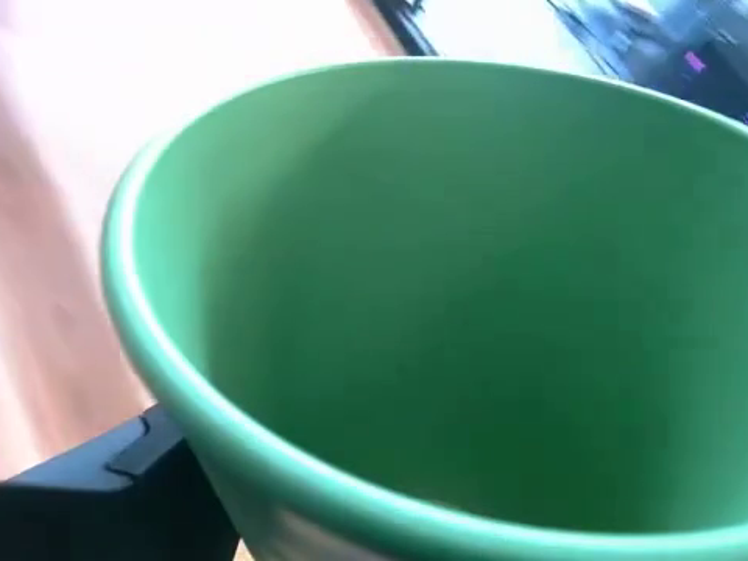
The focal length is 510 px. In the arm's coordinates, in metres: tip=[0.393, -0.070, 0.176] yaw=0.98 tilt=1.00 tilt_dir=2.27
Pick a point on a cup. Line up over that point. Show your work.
Cup: pixel (488, 296)
Going straight down, the gripper lands at: (421, 393)
Offset right in the picture ≈ 0.006 m
Offset up in the picture ≈ 0.016 m
Picture right, in the arm's axes = (cos(yaw), sin(yaw)) = (cos(0.98), sin(0.98)) = (0.557, 0.830)
Picture up, in the arm's axes = (-sin(yaw), cos(yaw)) = (-0.830, 0.557)
Move = offset right * picture right + offset up * picture up = 0.006 * (0.557, 0.830) + 0.016 * (-0.830, 0.557) = (-0.010, 0.014) m
Goal = tip + move = (0.393, -0.070) + (-0.010, 0.014) = (0.383, -0.056) m
Length of the move = sqrt((-0.010)^2 + 0.014^2) = 0.017 m
Lined up to begin with (within 0.02 m)? 0.017 < 0.02, so yes
